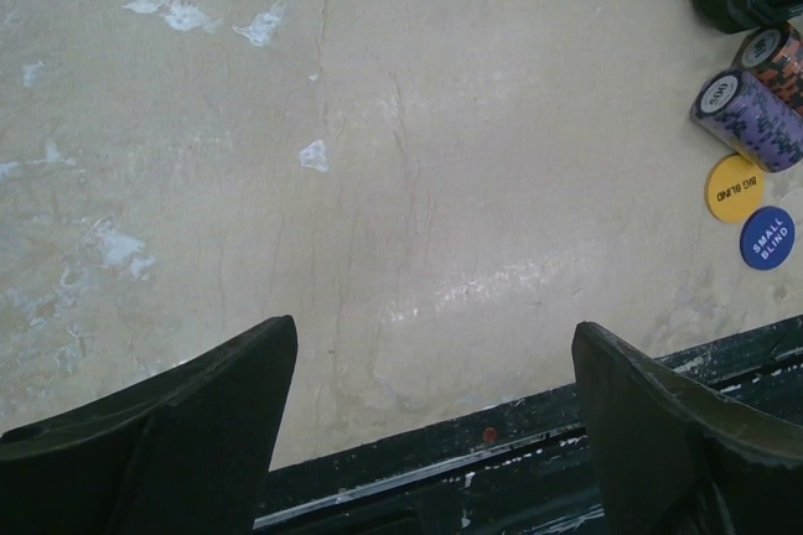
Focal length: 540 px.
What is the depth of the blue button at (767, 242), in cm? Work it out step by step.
Physical span ≈ 4.7 cm
Edges: (767, 207), (767, 269)
Span in the image = 269 - 207 = 62 px
Depth = focal length * physical span / span in the image = 540 * 4.7 / 62 = 40.9 cm
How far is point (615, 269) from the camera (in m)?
0.363
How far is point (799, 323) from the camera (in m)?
0.421
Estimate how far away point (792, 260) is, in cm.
40.6
